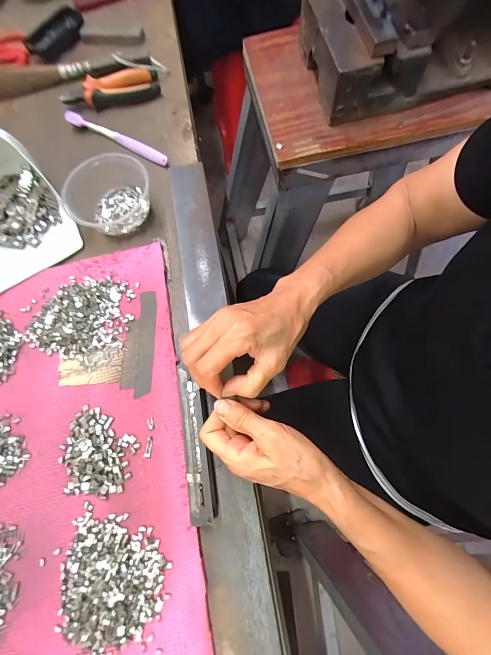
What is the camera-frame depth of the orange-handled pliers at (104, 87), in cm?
47.9
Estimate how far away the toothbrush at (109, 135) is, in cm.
45.3
